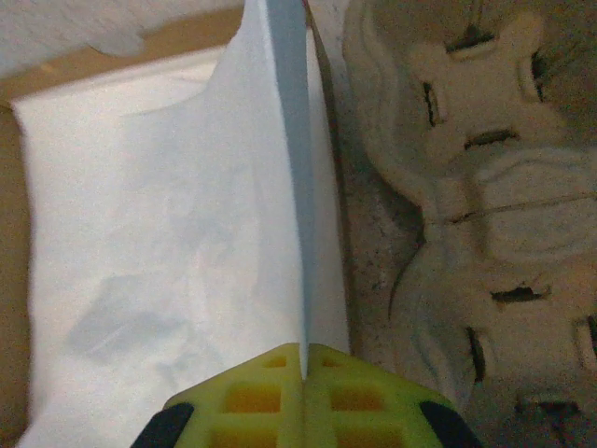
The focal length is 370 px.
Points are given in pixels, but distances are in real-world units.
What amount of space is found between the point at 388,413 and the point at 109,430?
0.199 metres

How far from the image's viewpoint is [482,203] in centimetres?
12.3

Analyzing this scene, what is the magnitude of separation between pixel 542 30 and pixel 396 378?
0.156 meters

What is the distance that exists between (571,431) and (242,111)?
0.196 metres

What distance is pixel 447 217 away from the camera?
0.415 feet

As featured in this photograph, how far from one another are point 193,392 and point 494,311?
5.06 inches

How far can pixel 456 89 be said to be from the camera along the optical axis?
0.158 m

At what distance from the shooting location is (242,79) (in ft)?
0.623

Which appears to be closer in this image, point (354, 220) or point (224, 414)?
point (224, 414)

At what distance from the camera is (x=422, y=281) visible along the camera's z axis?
0.409 ft

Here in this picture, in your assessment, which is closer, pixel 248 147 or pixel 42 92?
pixel 248 147

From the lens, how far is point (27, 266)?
23.1 cm

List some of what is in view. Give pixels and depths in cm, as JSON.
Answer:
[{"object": "moulded pulp cup carrier", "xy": [466, 187], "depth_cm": 12.6}, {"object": "white paper sheet", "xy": [168, 261], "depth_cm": 20.0}]

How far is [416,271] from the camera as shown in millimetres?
126

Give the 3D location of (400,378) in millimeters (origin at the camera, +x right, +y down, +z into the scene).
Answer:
(20, 30, 72)

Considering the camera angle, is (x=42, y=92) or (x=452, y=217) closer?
(x=452, y=217)

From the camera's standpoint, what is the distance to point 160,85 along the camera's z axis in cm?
20.9

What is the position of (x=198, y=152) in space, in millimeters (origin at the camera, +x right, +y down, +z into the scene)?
(-56, -41, 201)
